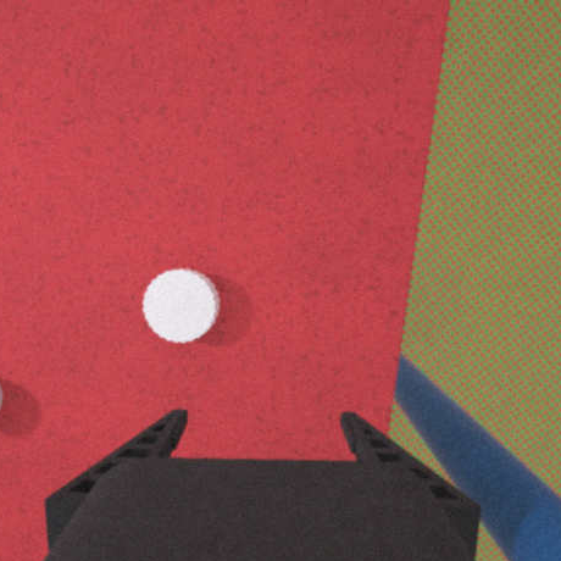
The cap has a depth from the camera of 10.5 inches.
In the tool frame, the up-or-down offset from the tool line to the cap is 1.3 inches up.
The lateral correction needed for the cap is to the left.
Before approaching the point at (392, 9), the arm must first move 3.3 inches to the right and 9.0 inches up.
